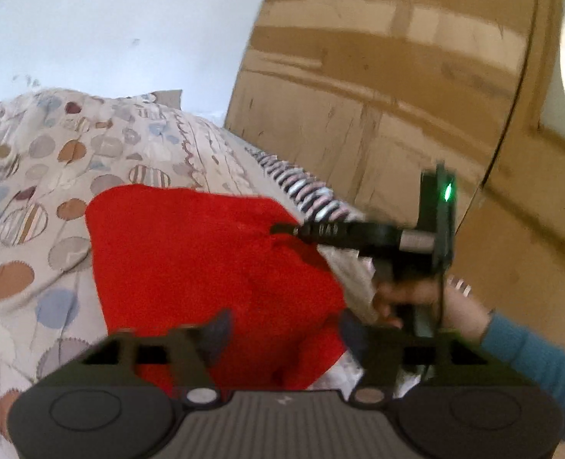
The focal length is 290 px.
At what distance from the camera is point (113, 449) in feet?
0.112

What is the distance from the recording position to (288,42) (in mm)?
1095

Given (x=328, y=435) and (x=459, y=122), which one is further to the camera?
(x=459, y=122)

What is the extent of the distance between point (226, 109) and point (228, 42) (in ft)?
1.315

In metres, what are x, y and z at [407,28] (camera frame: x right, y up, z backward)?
(0.395, 0.655, -0.685)

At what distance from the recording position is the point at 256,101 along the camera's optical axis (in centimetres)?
129.8

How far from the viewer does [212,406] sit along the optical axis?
5.4cm

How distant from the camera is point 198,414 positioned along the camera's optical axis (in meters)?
0.050

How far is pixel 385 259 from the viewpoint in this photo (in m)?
0.239

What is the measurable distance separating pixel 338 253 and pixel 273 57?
1.124m

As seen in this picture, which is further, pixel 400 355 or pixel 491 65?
pixel 491 65

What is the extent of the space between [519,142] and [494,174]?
118 millimetres

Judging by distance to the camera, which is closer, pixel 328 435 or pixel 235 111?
pixel 328 435

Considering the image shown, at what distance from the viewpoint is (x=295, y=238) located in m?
0.274

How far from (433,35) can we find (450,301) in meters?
0.844

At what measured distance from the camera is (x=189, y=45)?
45.83 inches

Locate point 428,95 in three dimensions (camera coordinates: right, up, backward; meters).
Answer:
(0.422, 0.398, -0.687)
